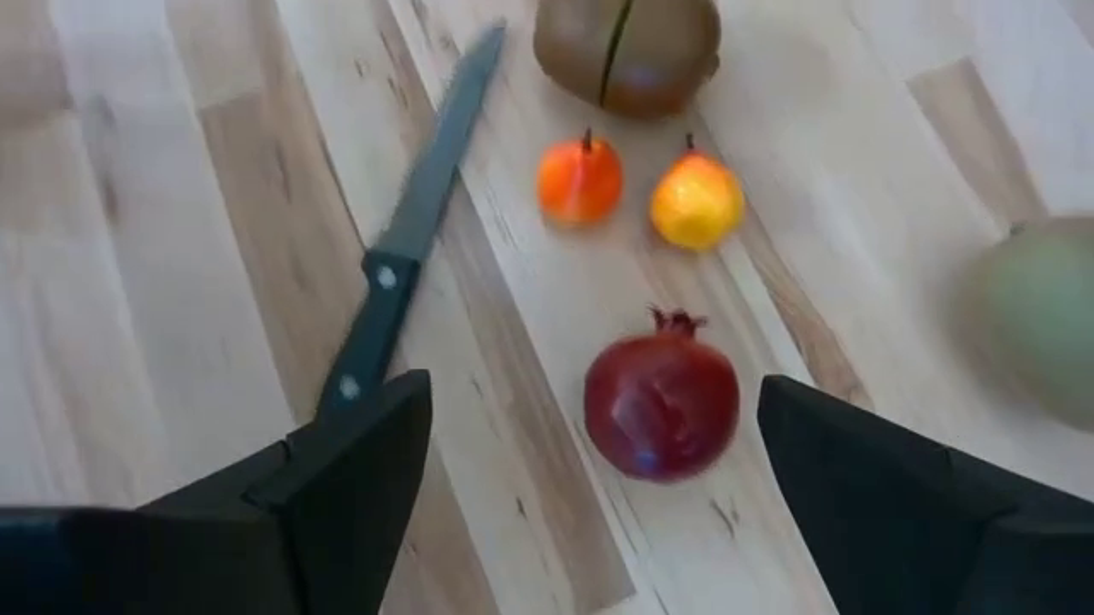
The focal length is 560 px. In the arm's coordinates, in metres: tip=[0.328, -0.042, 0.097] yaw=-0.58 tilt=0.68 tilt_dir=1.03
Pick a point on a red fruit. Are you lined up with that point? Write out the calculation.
Red fruit: pixel (660, 405)
Where the gripper would land if lowered vertically: (593, 441)
Error right in the image ≈ 0.019 m
Error up in the image ≈ 0.008 m
Image right, in the arm's axes = (cos(yaw), sin(yaw)) = (cos(-0.58), sin(-0.58)) = (0.836, -0.548)
Image up, in the arm's axes = (-sin(yaw), cos(yaw)) = (0.548, 0.836)
Move = error right × image right + error up × image up = 0.019 × (0.836, -0.548) + 0.008 × (0.548, 0.836) = (0.020, -0.004) m
New position = tip + move = (0.328, -0.042) + (0.020, -0.004) = (0.348, -0.046) m
Distance to move = √(0.020² + (-0.004)²) = 0.02040 m
Lined up (within 0.02 m)? 0.02040 ≥ 0.02, so no
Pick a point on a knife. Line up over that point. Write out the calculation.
Knife: pixel (407, 245)
Where the gripper would land if lowered vertically: (593, 441)
Error right in the image ≈ -0.065 m
Error up in the image ≈ 0.071 m
Image right, in the arm's axes = (cos(yaw), sin(yaw)) = (cos(-0.58), sin(-0.58)) = (0.836, -0.548)
Image up, in the arm's axes = (-sin(yaw), cos(yaw)) = (0.548, 0.836)
Move = error right × image right + error up × image up = -0.065 × (0.836, -0.548) + 0.071 × (0.548, 0.836) = (-0.015, 0.095) m
New position = tip + move = (0.328, -0.042) + (-0.015, 0.095) = (0.313, 0.053) m
Distance to move = √((-0.015)² + 0.095²) = 0.096 m
Lined up already (within 0.02 m)? 0.096 ≥ 0.02, so no
